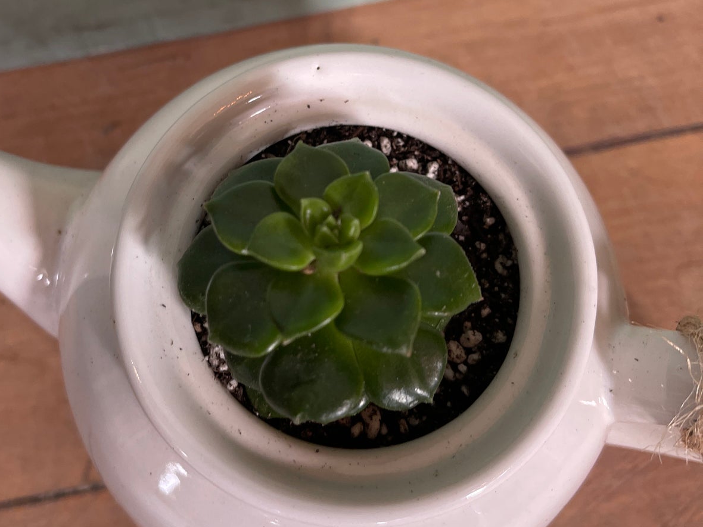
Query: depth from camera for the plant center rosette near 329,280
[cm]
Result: 23.8 cm
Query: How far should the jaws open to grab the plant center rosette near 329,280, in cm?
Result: 6.8 cm
